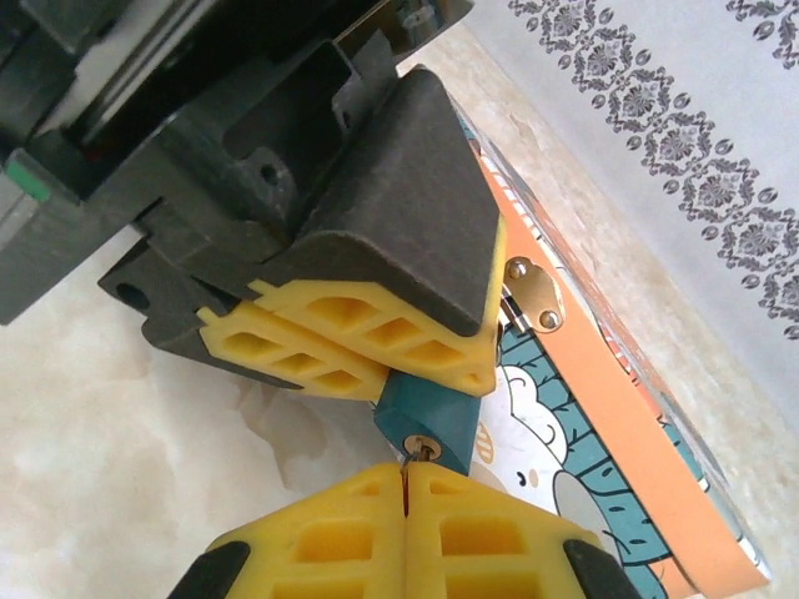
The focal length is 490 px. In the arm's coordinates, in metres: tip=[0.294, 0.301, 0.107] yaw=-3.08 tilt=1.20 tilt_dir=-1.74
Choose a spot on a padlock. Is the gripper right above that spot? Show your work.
Padlock: pixel (436, 421)
Going straight down, the gripper lands at: (250, 578)
Offset right in the picture ≈ 0.007 m
Offset up in the picture ≈ 0.015 m
Picture right, in the arm's axes = (cos(yaw), sin(yaw)) = (cos(-3.08), sin(-3.08)) = (-0.998, -0.062)
Picture up, in the arm's axes = (-sin(yaw), cos(yaw)) = (0.062, -0.998)
Move = offset right · picture right + offset up · picture up = 0.007 · (-0.998, -0.062) + 0.015 · (0.062, -0.998) = (-0.006, -0.015) m
New position = tip + move = (0.294, 0.301) + (-0.006, -0.015) = (0.288, 0.286) m
Length of the move = √((-0.006)² + (-0.015)²) = 0.016 m
Lined up (within 0.02 m)? 0.016 < 0.02, so yes
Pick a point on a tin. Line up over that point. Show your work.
Tin: pixel (587, 426)
Going straight down, the gripper lands at: (250, 578)
Offset right in the picture ≈ 0.057 m
Offset up in the picture ≈ 0.026 m
Picture right, in the arm's axes = (cos(yaw), sin(yaw)) = (cos(-3.08), sin(-3.08)) = (-0.998, -0.062)
Picture up, in the arm's axes = (-sin(yaw), cos(yaw)) = (0.062, -0.998)
Move = offset right · picture right + offset up · picture up = 0.057 · (-0.998, -0.062) + 0.026 · (0.062, -0.998) = (-0.055, -0.029) m
New position = tip + move = (0.294, 0.301) + (-0.055, -0.029) = (0.239, 0.272) m
Length of the move = √((-0.055)² + (-0.029)²) = 0.062 m
Lined up before the move (within 0.02 m)? 0.062 ≥ 0.02, so no
